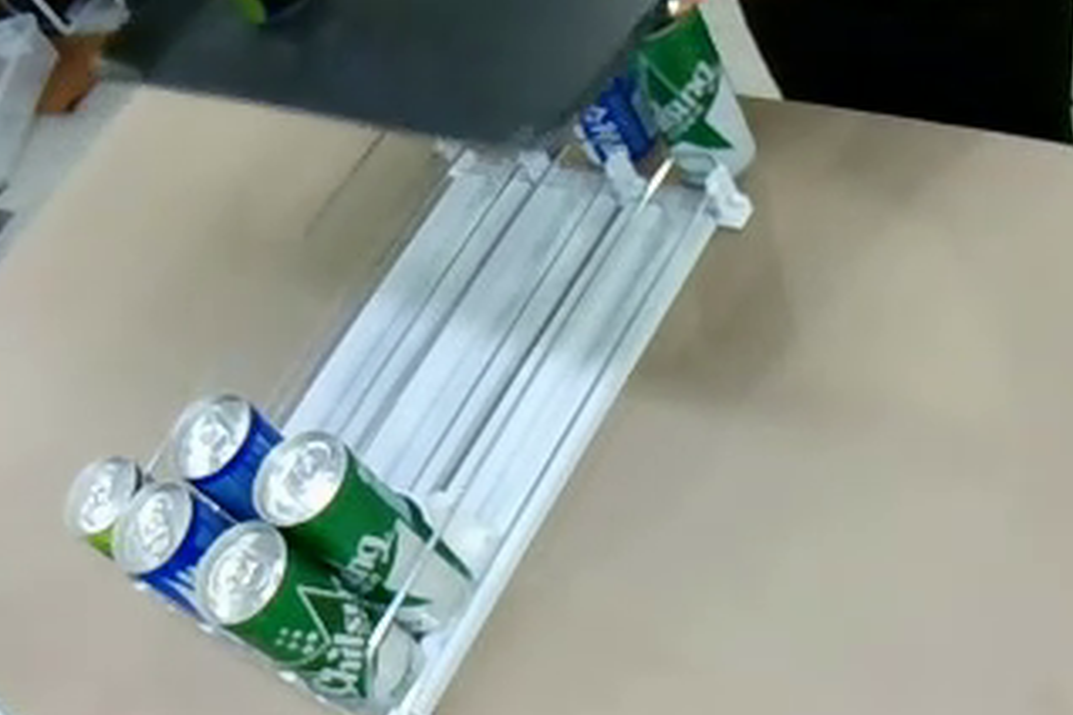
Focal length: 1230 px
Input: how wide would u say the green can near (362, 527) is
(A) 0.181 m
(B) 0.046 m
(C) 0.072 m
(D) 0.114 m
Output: (B) 0.046 m
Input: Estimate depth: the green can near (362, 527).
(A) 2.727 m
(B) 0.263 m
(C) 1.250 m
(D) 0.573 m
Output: (D) 0.573 m
